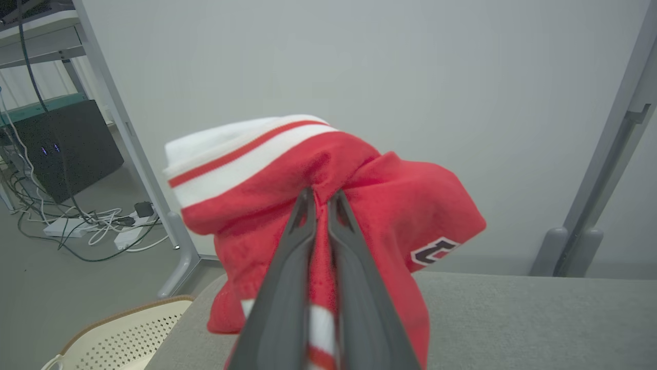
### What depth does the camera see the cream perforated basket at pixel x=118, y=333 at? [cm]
I'd say 53.3 cm.

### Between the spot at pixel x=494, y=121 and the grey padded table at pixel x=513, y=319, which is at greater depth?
The spot at pixel x=494, y=121 lies farther out.

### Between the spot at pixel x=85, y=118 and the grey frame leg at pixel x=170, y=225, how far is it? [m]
approx 1.212 m

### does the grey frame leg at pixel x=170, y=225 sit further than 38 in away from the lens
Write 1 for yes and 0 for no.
0

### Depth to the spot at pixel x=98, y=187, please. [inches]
Approximately 55.7 in.

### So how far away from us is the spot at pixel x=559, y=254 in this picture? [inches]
The camera is 20.6 in from the spot at pixel x=559, y=254.

